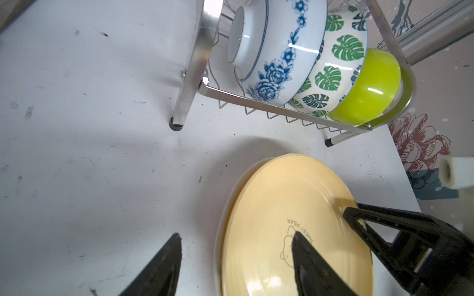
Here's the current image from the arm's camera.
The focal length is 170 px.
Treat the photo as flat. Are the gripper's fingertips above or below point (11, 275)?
above
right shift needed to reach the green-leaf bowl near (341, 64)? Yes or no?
yes
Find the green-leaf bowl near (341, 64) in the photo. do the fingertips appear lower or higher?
lower
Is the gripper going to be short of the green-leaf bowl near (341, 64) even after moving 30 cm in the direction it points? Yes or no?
no
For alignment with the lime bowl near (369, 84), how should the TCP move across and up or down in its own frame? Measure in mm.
right 179 mm / up 55 mm
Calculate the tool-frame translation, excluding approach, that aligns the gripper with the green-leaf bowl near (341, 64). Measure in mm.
right 105 mm / up 80 mm
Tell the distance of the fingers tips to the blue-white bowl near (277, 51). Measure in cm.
roughly 13.6 cm
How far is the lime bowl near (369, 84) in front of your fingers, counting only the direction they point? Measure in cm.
roughly 16.7 cm
